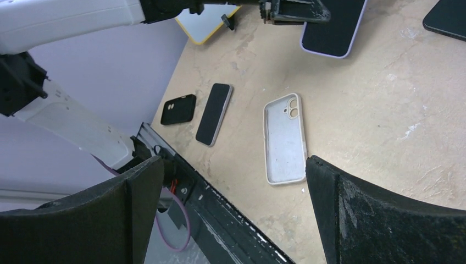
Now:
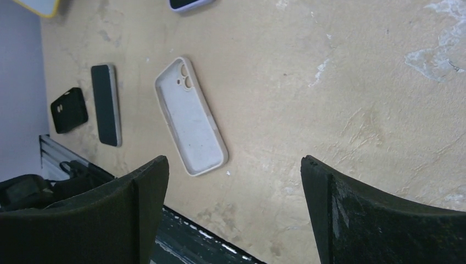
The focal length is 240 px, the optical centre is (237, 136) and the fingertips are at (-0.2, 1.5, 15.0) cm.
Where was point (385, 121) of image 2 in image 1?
[461, 180]
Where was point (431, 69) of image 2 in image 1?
out of view
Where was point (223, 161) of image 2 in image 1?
[303, 179]
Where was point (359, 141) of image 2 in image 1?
[432, 191]
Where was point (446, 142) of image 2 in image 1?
out of view
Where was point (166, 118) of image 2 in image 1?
[265, 134]
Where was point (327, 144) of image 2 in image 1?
[402, 187]
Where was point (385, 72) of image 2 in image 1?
out of view
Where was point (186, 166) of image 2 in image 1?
[267, 175]
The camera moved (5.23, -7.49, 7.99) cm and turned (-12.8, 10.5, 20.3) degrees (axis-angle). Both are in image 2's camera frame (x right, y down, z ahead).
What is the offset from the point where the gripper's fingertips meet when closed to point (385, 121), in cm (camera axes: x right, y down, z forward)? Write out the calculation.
Same point in image 1: (461, 180)
Lens distortion: small
Without the rotation = (461, 180) rotated by (12.8, -10.5, -20.3) degrees = (386, 61)
Disparity in y = 61 - 121 = -60 px
Pixels from centre = 61 - 136 = -75 px
Depth = (focal length · move down - pixels from centre · move ahead) / disparity = (240 · (-7.49) - (-75) · 7.99) / (-60) = (-1797.6 - (-599.25)) / (-60) = -1198.35 / (-60) = 20.0 cm
Right of the camera ≈ 12.5 cm
Down from the camera ≈ -1.3 cm
Offset = (right, down, depth) - fingertips = (12.5, -1.3, 20.0) - (-0.2, 1.5, 15.0) = (12.7, -2.8, 5.0) cm
Between the fingers? no
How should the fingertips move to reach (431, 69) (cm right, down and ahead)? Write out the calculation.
Same point in image 1: out of view, so can't triangulate
Depth by eye ≈ 17.9 cm
Right of the camera ≈ 14.7 cm
Down from the camera ≈ -5.0 cm
Offset = (right, down, depth) - fingertips = (14.7, -5.0, 17.9) - (-0.2, 1.5, 15.0) = (14.9, -6.5, 2.9) cm
Between the fingers? no
